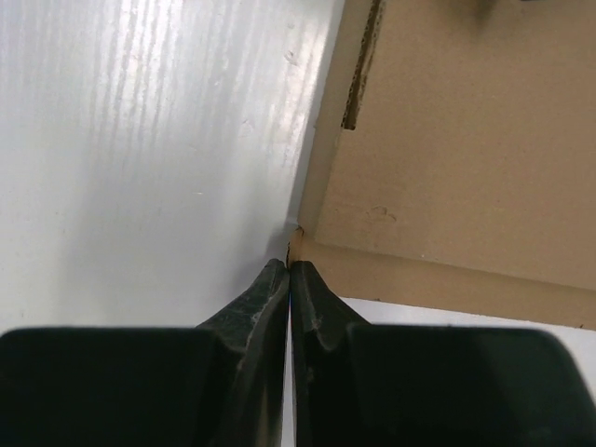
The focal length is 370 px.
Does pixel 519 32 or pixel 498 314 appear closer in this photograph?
pixel 519 32

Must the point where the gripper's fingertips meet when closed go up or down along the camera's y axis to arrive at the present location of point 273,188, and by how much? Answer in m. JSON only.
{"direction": "up", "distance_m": 0.032}

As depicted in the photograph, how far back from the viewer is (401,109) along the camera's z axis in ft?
0.40

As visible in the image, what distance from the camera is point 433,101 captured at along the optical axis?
0.12m

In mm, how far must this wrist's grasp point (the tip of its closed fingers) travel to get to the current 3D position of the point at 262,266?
17

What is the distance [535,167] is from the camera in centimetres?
13.3

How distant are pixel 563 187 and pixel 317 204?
94mm

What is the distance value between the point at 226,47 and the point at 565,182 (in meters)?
0.14

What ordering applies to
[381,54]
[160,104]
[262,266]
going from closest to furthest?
1. [381,54]
2. [160,104]
3. [262,266]

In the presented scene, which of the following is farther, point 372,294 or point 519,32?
point 372,294

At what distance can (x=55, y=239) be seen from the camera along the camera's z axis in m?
0.14

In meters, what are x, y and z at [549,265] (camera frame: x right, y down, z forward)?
(0.102, 0.018, 0.145)

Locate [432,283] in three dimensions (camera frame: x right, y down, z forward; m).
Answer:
(0.057, 0.026, 0.153)

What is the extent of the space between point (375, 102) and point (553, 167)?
7.3 cm

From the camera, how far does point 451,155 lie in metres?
0.13

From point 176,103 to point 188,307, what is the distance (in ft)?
0.28

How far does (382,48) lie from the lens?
116mm

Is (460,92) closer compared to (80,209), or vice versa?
(460,92)

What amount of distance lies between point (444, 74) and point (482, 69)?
1.4 cm

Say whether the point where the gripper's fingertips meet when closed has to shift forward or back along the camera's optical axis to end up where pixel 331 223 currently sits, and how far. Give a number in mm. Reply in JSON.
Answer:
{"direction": "back", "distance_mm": 20}

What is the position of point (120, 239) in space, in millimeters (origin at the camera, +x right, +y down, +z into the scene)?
(-71, 8, 148)

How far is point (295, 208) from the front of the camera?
15.7 centimetres

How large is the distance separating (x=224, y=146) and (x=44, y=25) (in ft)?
0.24

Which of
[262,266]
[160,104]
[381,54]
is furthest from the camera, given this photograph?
[262,266]

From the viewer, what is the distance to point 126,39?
0.13 m

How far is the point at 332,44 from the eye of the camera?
14.2 centimetres

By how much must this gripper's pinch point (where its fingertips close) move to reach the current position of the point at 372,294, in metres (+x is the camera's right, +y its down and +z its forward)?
(0.034, 0.012, 0.004)
